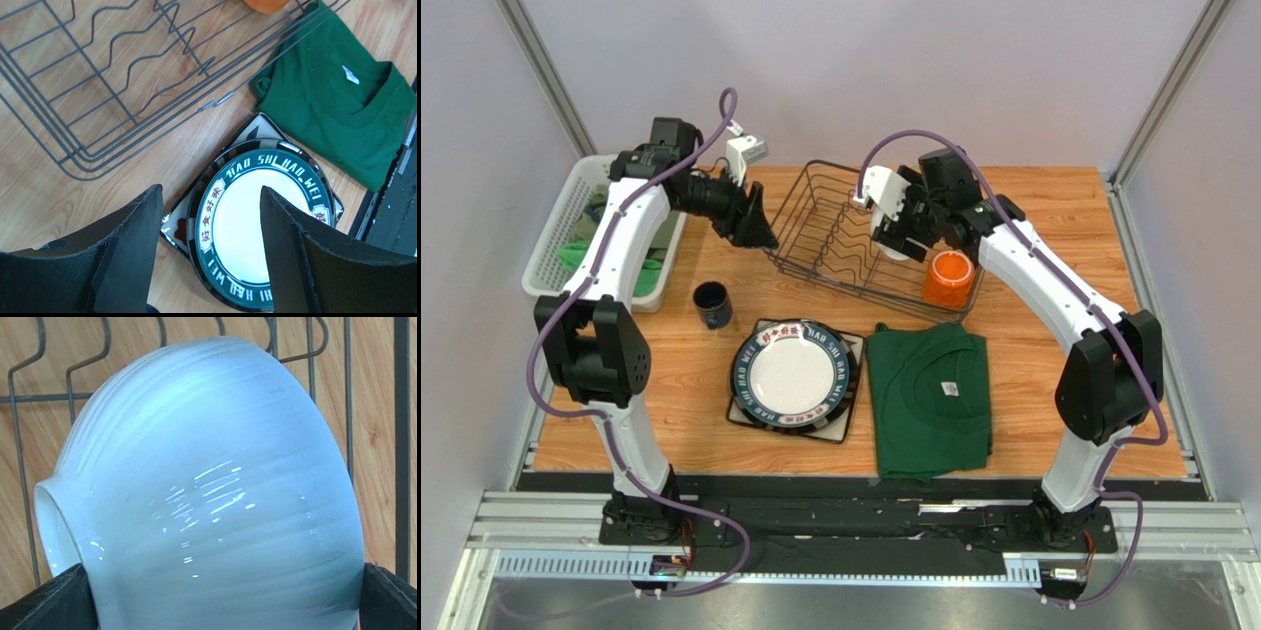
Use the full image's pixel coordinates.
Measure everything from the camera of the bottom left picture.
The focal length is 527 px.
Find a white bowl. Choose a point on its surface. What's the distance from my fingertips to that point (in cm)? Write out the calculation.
Where the fingertips would meet: pixel (223, 577), depth: about 14.9 cm
White bowl: pixel (213, 513), depth: about 12.6 cm
Ahead = object depth - fingertip depth = 12.6 - 14.9 = -2.3 cm
Right of the fingertips: about -0.2 cm
Down from the fingertips: about -1.8 cm
Total distance = sqrt(ahead^2 + right^2 + down^2) = sqrt((-2.3)^2 + (-0.2)^2 + (-1.8)^2) = 2.9 cm
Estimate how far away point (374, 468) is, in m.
0.432
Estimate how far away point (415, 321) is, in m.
0.433
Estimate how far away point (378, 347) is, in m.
0.416
